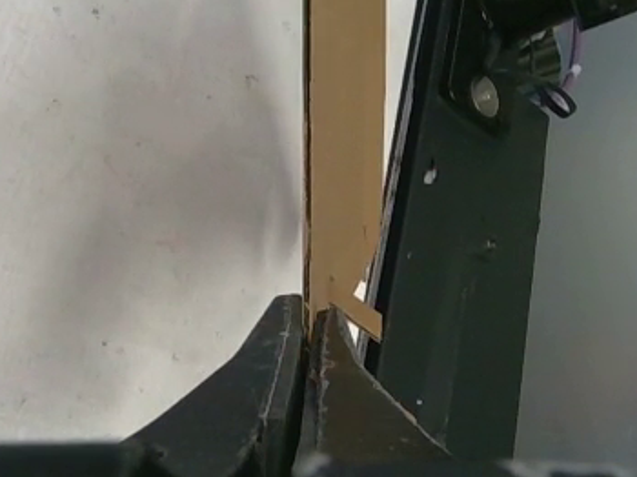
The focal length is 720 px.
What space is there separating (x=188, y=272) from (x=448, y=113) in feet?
0.751

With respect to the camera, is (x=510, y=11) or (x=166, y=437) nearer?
(x=166, y=437)

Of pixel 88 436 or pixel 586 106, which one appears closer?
pixel 88 436

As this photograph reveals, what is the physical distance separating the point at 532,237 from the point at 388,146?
0.152m

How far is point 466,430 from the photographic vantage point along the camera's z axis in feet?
1.454

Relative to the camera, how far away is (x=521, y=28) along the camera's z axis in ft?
1.631

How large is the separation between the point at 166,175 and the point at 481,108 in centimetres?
25.1

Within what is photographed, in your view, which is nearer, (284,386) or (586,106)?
(284,386)

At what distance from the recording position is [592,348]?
558mm

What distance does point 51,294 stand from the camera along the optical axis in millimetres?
294

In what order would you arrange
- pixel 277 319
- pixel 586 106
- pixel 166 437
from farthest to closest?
pixel 586 106 → pixel 277 319 → pixel 166 437

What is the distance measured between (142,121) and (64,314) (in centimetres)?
9.6

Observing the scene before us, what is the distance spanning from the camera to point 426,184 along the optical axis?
0.456 meters

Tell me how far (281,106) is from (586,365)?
32.7 centimetres

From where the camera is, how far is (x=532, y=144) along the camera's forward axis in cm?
54.0

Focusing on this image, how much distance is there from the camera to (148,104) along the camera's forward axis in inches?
13.21

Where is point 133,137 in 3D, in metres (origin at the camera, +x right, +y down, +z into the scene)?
(-0.084, -0.046, 0.328)

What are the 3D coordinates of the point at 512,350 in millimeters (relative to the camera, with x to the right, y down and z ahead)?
(132, 76, 484)

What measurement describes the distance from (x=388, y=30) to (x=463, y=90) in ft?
0.227

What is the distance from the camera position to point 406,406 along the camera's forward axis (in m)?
0.414

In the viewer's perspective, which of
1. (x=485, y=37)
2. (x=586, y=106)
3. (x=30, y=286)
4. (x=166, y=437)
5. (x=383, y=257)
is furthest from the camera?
(x=586, y=106)

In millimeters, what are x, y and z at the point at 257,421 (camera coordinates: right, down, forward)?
(-7, 22, 85)

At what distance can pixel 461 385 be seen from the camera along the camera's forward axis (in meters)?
0.446
